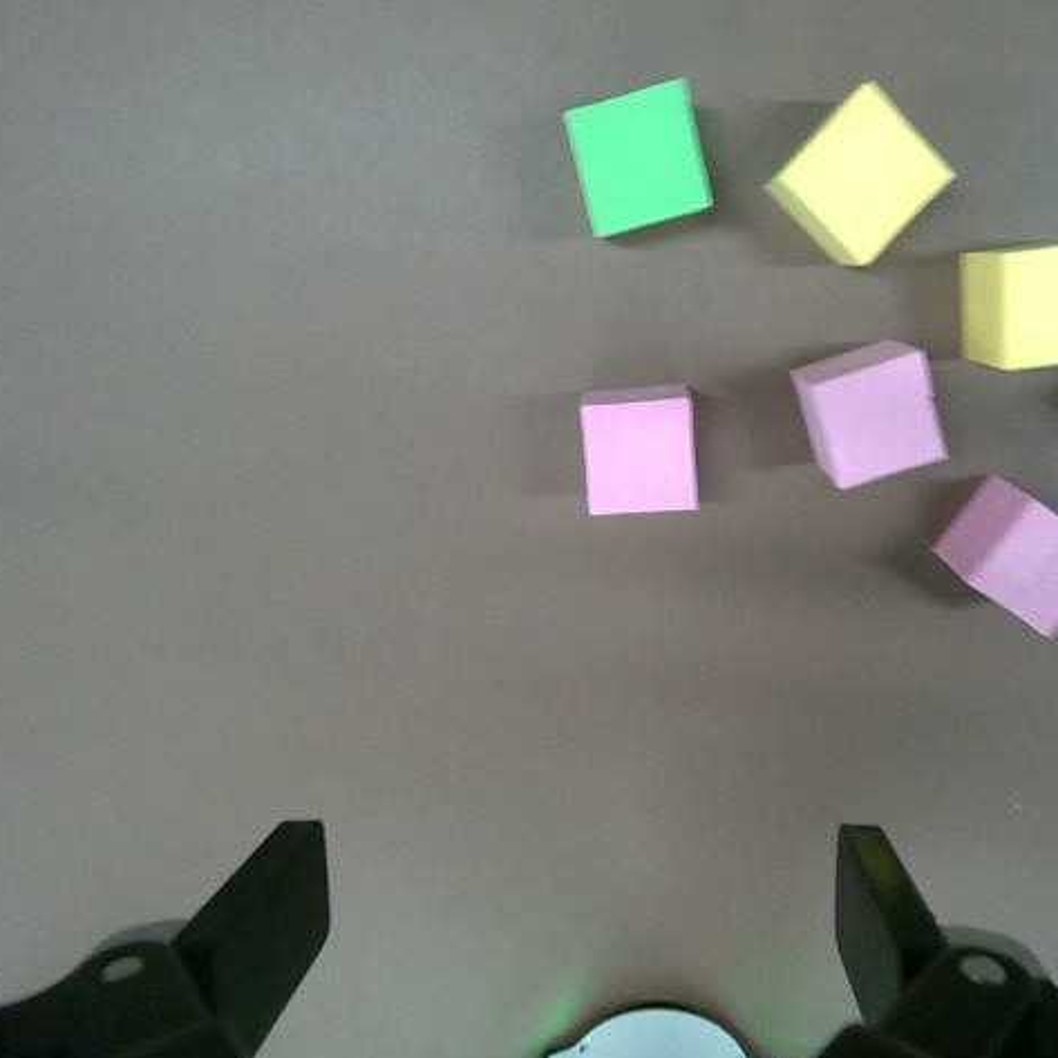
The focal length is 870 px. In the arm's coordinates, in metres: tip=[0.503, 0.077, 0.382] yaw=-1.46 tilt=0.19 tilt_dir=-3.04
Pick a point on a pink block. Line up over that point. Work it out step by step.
Pink block: at (1014, 549)
Where the gripper would land: (617, 493)
Offset right in the image: about 0.225 m
Offset up in the image: about -0.035 m
Image right, in the arm's axes = (cos(yaw), sin(yaw)) = (cos(-1.46), sin(-1.46)) = (0.111, -0.994)
Image up, in the arm's axes = (-sin(yaw), cos(yaw)) = (0.994, 0.111)
Move = offset right * image right + offset up * image up = 0.225 * (0.111, -0.994) + (-0.035) * (0.994, 0.111) = (-0.010, -0.228) m
Target = tip + move = (0.503, 0.077) + (-0.010, -0.228) = (0.493, -0.151) m
Length of the move = sqrt((-0.010)^2 + (-0.228)^2) = 0.228 m
Lined up before the move (within 0.02 m)? 0.228 >= 0.02, so no
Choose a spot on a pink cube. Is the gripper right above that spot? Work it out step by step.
Pink cube: at (868, 408)
Where the gripper would land: (617, 493)
Offset right in the image: about 0.137 m
Offset up in the image: about 0.046 m
Image right, in the arm's axes = (cos(yaw), sin(yaw)) = (cos(-1.46), sin(-1.46)) = (0.111, -0.994)
Image up, in the arm's axes = (-sin(yaw), cos(yaw)) = (0.994, 0.111)
Move = offset right * image right + offset up * image up = 0.137 * (0.111, -0.994) + 0.046 * (0.994, 0.111) = (0.061, -0.131) m
Target = tip + move = (0.503, 0.077) + (0.061, -0.131) = (0.564, -0.054) m
Length of the move = sqrt(0.061^2 + (-0.131)^2) = 0.145 m
Lined up (within 0.02 m)? 0.145 >= 0.02, so no
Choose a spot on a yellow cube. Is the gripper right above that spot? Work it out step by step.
Yellow cube: at (864, 173)
Where the gripper would land: (617, 493)
Offset right in the image: about 0.127 m
Offset up in the image: about 0.164 m
Image right, in the arm's axes = (cos(yaw), sin(yaw)) = (cos(-1.46), sin(-1.46)) = (0.111, -0.994)
Image up, in the arm's axes = (-sin(yaw), cos(yaw)) = (0.994, 0.111)
Move = offset right * image right + offset up * image up = 0.127 * (0.111, -0.994) + 0.164 * (0.994, 0.111) = (0.177, -0.108) m
Target = tip + move = (0.503, 0.077) + (0.177, -0.108) = (0.680, -0.031) m
Length of the move = sqrt(0.177^2 + (-0.108)^2) = 0.207 m
Lined up (within 0.02 m)? 0.207 >= 0.02, so no
